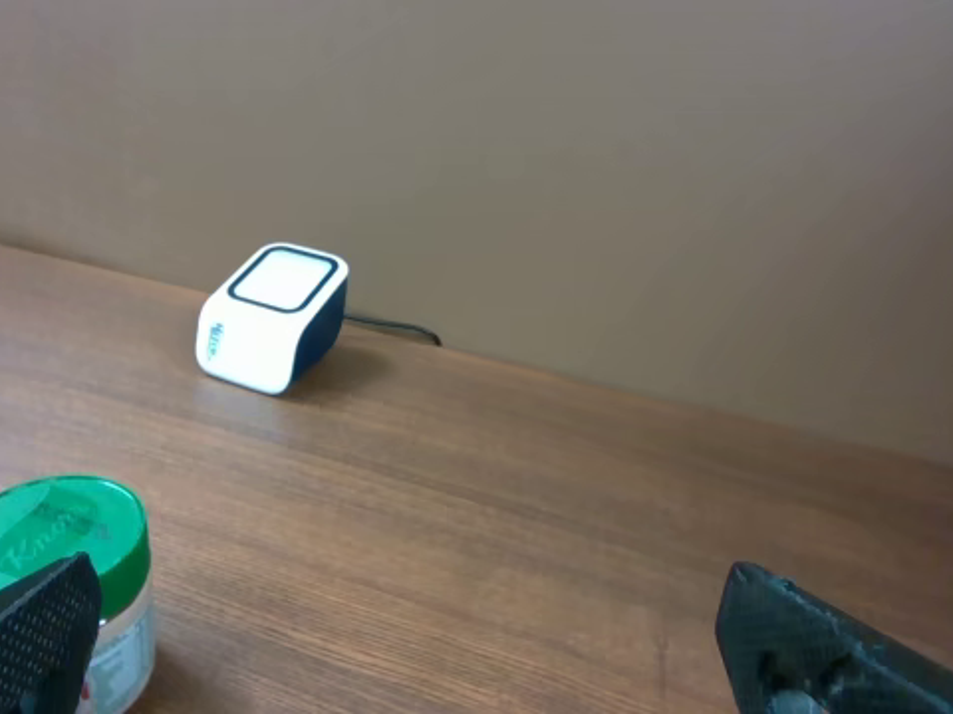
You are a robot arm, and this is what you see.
The jar at (60, 516) lies to the gripper's left.
Counting only the direction the gripper points, the jar at (60, 516) is ahead of the jaw tips by 13 centimetres.
